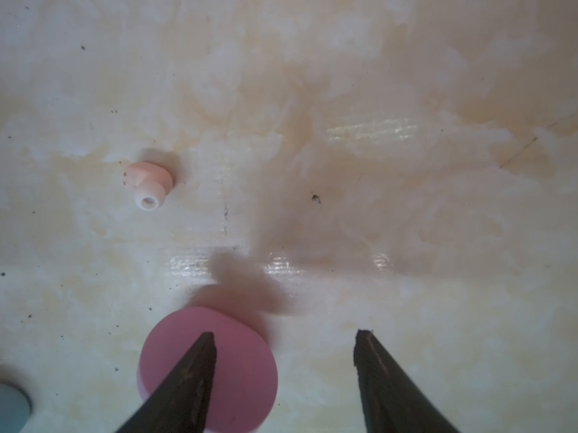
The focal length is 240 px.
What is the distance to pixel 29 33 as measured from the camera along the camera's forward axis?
0.350 ft

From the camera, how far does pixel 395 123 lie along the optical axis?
0.11m

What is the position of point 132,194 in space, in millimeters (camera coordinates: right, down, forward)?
(-82, -11, 124)

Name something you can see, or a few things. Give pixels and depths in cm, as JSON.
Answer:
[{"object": "raised lid", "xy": [234, 360], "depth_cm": 11.4}]

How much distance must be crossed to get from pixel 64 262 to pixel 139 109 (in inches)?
3.82

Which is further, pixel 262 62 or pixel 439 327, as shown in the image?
pixel 439 327

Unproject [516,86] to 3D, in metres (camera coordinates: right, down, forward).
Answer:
(0.093, -0.050, 0.101)

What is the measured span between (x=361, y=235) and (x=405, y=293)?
38mm

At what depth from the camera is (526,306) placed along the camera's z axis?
0.414ft

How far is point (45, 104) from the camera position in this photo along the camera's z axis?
0.12m

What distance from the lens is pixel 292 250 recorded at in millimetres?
127

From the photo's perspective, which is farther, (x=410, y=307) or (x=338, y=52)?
(x=410, y=307)

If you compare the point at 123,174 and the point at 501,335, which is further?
the point at 501,335

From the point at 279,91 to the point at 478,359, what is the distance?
0.546 ft

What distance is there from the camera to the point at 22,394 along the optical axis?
0.17m

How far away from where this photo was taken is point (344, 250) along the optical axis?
0.409 feet

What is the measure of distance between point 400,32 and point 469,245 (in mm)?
95

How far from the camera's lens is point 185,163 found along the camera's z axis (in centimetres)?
11.8
